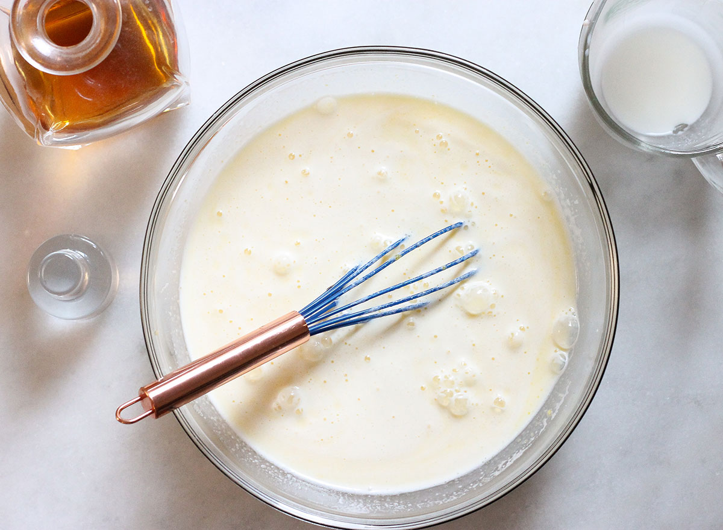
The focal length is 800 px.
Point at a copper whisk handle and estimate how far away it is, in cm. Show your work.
Pixel: (218, 366)
Edge pixels: (115, 418), (305, 323)
Size in pixels = sqrt((305 - 115)^2 + (418 - 323)^2) = 212 px
Real size ≈ 10.2 cm
Distance from the camera = focal length * real size / size in pixels = 800 * 10.2 / 212 = 38.5 cm
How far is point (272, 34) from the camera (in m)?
0.459
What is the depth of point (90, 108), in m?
0.423
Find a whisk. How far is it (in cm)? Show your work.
Pixel: (289, 331)
Edge pixels: (115, 418), (477, 251)
Size in pixels = sqrt((477 - 115)^2 + (418 - 251)^2) = 399 px
Real size ≈ 19.7 cm
Distance from the camera = focal length * real size / size in pixels = 800 * 19.7 / 399 = 39.5 cm
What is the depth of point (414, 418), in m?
0.444
